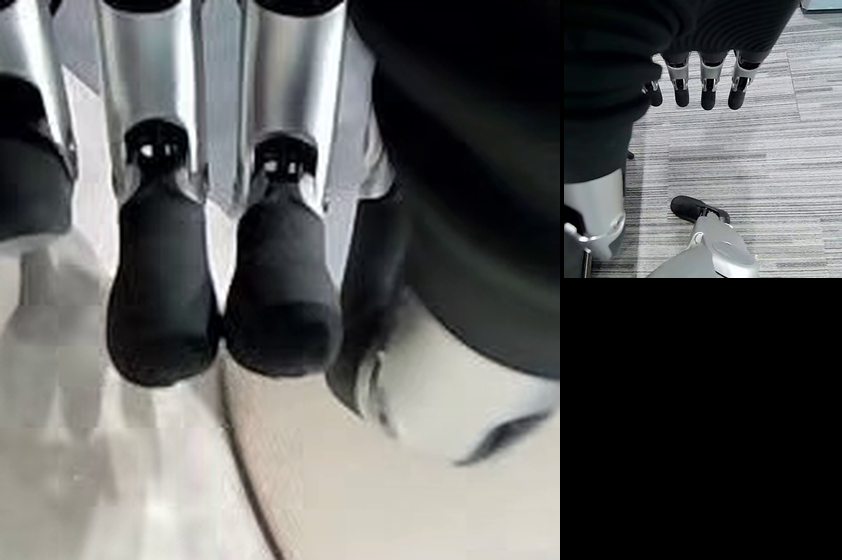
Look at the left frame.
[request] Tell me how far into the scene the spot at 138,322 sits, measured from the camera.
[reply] About 0.115 m.
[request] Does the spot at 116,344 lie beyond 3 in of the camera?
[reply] Yes.
